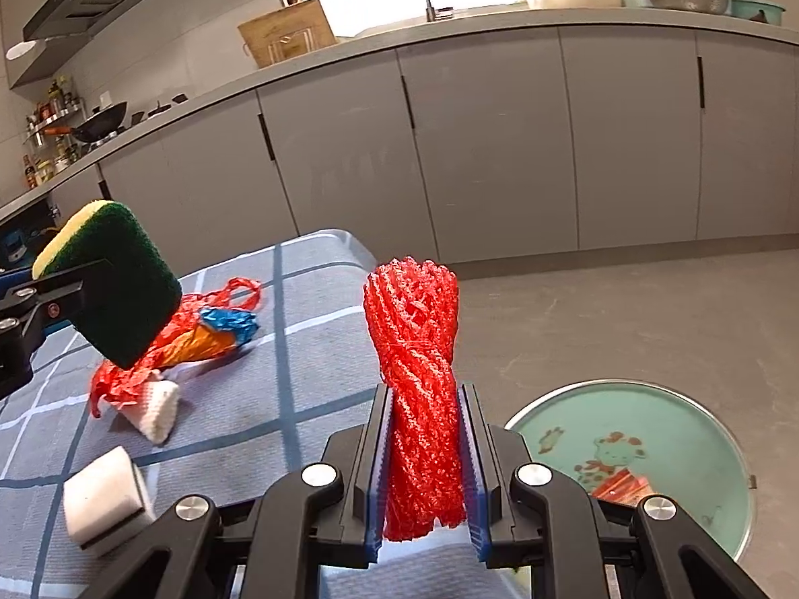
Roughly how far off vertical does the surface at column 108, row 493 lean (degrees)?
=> 83
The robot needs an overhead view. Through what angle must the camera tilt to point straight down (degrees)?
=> 60
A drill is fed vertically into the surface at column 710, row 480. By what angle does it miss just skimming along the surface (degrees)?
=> 9
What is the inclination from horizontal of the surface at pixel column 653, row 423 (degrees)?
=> 89
